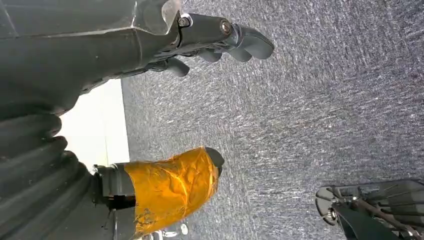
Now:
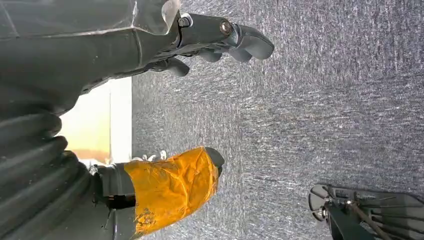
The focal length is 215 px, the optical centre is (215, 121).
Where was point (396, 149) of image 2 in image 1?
[386, 137]
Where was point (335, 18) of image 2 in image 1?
[302, 30]
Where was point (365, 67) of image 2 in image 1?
[338, 67]
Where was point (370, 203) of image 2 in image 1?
[376, 195]
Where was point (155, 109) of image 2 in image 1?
[151, 144]
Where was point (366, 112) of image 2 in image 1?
[349, 108]
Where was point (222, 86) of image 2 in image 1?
[212, 110]
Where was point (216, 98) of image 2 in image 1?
[208, 122]
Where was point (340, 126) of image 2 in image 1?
[330, 126]
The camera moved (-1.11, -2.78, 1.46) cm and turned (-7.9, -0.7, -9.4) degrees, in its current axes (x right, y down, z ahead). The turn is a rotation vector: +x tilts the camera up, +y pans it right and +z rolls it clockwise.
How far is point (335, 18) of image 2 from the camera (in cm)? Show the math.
In image 1: (302, 30)
Lens distortion: small
With the camera's turn undone = (302, 30) rotated by (7.9, 0.7, 9.4) degrees = (328, 10)
Parallax in y = 10 − 18 = -8 px, too small to triangulate
Depth by eye ≈ 55.6 cm
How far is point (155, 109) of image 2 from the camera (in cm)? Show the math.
In image 1: (151, 144)
Lens distortion: small
With the camera's turn undone = (151, 144) rotated by (7.9, 0.7, 9.4) degrees = (154, 104)
Parallax in y = 104 − 109 = -5 px, too small to triangulate
Depth by eye ≈ 117.0 cm
